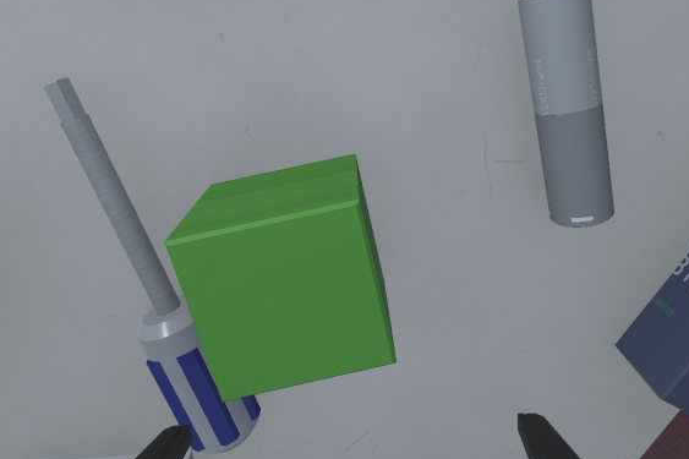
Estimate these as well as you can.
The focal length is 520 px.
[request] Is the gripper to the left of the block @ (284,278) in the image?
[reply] no
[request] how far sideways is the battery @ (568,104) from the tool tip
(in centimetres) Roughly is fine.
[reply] Roughly 6 centimetres to the right.
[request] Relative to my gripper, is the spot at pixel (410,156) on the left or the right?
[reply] Confirmed: right.
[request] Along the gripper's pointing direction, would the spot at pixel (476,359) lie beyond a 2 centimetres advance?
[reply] yes
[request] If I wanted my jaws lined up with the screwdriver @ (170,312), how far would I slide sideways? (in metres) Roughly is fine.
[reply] For the screwdriver @ (170,312): 0.05 metres to the left.
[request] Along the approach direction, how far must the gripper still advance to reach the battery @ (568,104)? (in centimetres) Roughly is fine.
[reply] 2 centimetres in the pointing direction.
